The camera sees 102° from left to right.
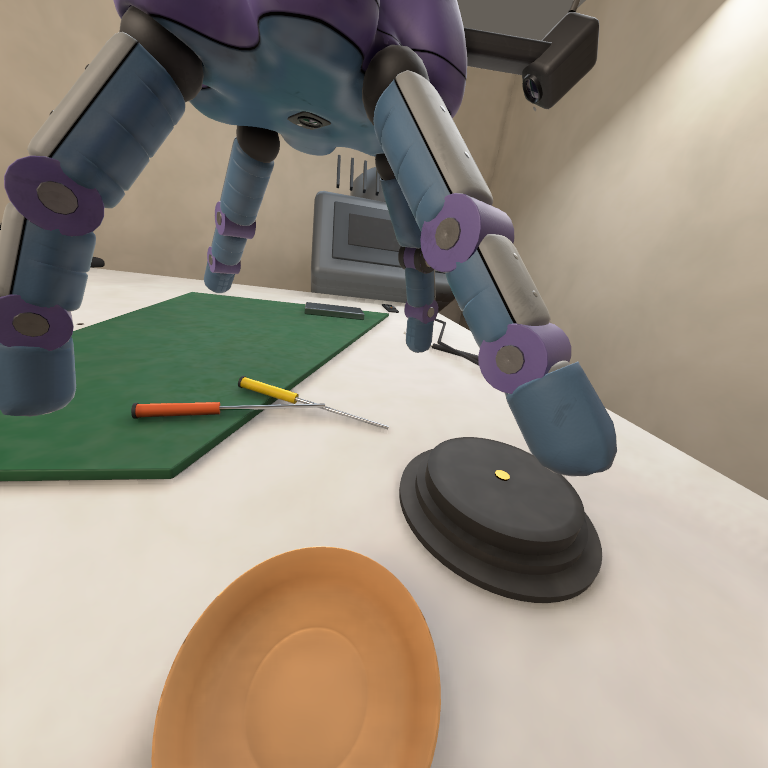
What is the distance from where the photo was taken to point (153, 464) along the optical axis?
0.423 metres

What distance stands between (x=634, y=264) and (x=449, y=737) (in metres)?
1.969

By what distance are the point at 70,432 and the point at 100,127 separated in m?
0.544

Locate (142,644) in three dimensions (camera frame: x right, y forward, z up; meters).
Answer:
(-0.200, 0.257, -0.216)

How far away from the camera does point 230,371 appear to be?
0.737m

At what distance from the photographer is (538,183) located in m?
2.252

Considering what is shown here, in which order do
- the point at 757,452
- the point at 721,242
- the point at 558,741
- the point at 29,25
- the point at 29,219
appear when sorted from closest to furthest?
the point at 29,219 < the point at 558,741 < the point at 757,452 < the point at 721,242 < the point at 29,25

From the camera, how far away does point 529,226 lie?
2325 millimetres

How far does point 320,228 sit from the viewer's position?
6.664 feet

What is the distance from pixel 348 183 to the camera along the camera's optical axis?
2.675m

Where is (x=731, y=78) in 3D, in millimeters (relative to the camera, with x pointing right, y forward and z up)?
(1352, 1206, 1188)

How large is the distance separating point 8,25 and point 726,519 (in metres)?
4.159

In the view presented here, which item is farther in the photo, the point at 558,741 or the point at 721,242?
the point at 721,242

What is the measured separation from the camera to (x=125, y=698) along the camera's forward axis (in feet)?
0.743

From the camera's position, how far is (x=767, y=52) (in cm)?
111.0

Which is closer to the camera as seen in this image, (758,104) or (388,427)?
(388,427)

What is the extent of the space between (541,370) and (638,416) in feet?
6.041

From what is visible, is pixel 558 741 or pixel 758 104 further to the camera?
pixel 758 104

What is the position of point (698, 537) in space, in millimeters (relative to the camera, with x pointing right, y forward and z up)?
(468, 461, -228)

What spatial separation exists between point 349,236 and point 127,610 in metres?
2.111

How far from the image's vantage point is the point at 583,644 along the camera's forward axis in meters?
0.303

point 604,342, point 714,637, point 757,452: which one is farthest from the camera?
point 604,342

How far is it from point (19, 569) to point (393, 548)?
1.210 feet
